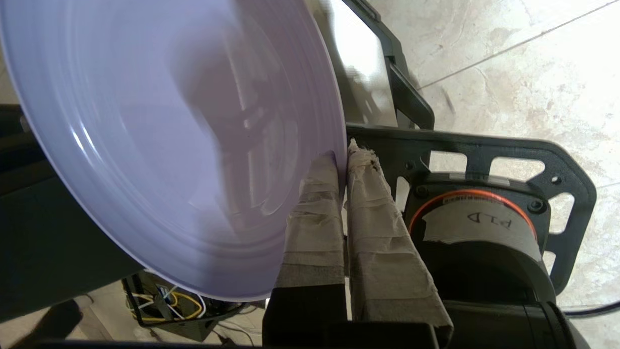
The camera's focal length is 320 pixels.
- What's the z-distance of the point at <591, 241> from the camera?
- It's 665 millimetres away.
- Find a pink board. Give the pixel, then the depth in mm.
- I'd need a view that shows the pink board, and this one doesn't.
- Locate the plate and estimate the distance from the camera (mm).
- <159, 135>, 209 millimetres
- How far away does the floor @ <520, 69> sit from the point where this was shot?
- About 561 millimetres.
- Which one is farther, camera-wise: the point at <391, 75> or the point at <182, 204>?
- The point at <391, 75> sits farther back.
